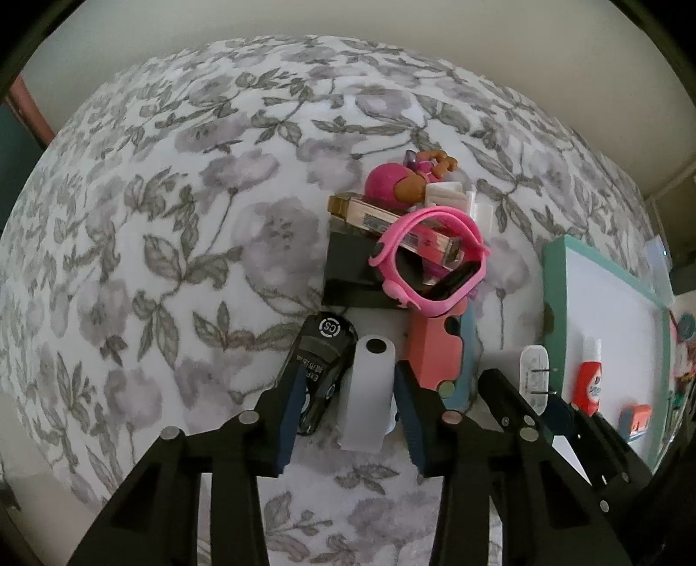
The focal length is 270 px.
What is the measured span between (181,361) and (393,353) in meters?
0.135

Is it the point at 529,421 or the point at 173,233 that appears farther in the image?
the point at 173,233

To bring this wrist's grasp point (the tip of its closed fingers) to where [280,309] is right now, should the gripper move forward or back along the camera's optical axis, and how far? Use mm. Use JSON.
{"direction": "forward", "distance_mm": 32}

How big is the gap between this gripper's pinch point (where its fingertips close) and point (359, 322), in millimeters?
40

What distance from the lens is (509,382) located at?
0.124 metres

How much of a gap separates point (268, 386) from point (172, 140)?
0.251m

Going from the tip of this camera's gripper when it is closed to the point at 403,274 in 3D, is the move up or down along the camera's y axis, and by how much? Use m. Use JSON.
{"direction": "up", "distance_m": 0.047}

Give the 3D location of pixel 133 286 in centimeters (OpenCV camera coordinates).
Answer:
(-16.5, -1.0, 15.9)

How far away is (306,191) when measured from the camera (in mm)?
185

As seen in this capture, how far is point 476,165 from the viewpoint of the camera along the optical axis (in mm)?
203

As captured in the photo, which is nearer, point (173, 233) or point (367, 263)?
point (367, 263)

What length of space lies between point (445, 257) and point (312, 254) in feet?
0.285

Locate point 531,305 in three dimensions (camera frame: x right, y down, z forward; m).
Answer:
(0.144, 0.005, 0.174)

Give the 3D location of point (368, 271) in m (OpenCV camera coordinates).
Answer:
(0.010, -0.014, 0.131)

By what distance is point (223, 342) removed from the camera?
6.12 inches

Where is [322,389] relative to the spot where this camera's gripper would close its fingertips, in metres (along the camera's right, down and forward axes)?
(-0.012, 0.011, 0.001)

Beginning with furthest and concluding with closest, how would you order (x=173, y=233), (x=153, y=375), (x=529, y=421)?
(x=173, y=233), (x=153, y=375), (x=529, y=421)

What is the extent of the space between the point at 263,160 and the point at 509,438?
0.773 feet

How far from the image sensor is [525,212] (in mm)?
195

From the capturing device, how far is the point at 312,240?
0.575 ft

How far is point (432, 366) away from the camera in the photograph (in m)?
0.141

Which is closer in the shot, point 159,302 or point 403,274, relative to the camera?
point 403,274

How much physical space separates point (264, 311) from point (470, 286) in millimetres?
121

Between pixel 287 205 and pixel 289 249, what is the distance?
0.035 meters

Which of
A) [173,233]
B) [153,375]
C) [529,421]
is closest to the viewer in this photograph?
[529,421]

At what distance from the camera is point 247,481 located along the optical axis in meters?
0.052

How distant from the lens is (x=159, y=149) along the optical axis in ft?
0.620
